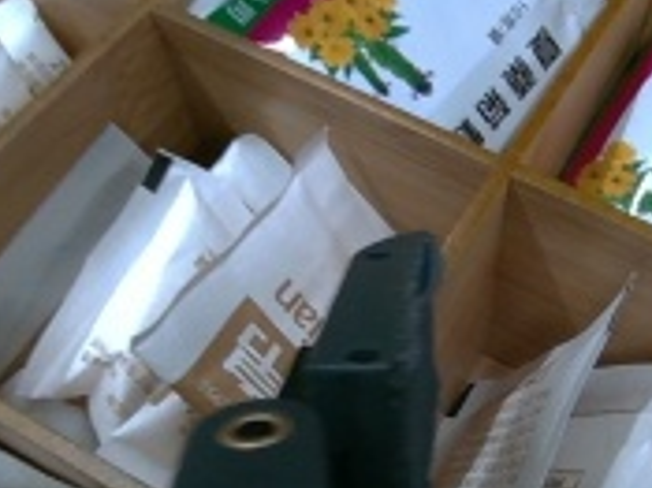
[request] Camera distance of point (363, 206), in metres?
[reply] 0.149 metres.
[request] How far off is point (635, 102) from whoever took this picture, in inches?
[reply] 6.0 inches.
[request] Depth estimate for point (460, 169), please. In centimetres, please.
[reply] 13.2 centimetres.
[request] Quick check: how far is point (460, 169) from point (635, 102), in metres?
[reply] 0.046 metres.
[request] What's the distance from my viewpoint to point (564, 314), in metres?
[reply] 0.142 metres.
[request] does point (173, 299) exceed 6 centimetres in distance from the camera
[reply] Yes.
